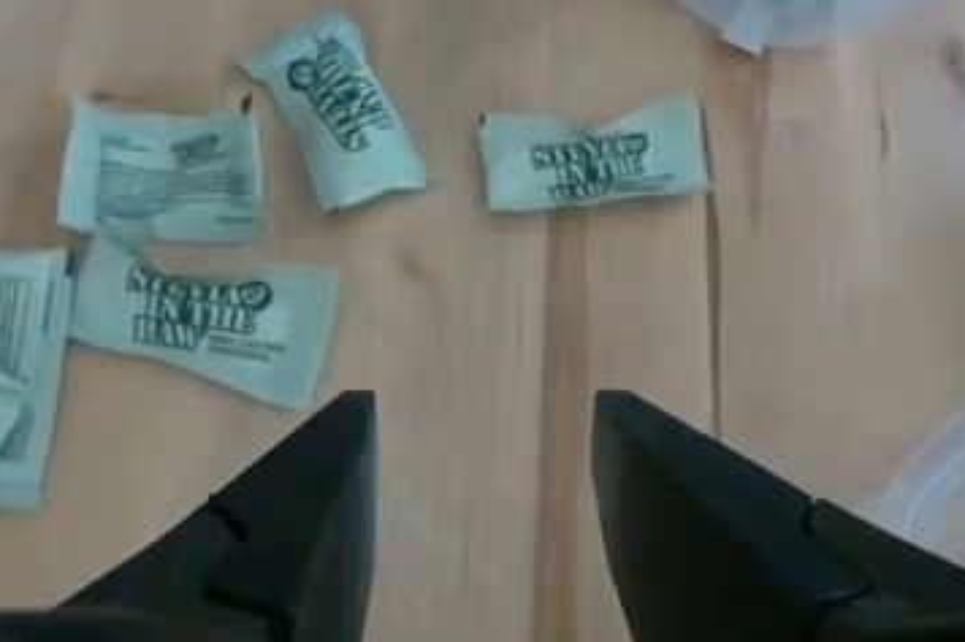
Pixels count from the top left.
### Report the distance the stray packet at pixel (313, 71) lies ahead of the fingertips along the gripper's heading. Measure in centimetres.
I'd say 13.9 cm.

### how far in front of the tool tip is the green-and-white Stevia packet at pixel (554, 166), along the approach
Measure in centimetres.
The green-and-white Stevia packet at pixel (554, 166): 13.2 cm.

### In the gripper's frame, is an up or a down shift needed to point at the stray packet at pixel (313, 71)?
It's up.

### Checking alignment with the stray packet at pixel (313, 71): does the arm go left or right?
Left, that's it.

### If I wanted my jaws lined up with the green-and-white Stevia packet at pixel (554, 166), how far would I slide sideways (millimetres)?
24 mm to the right, roughly.

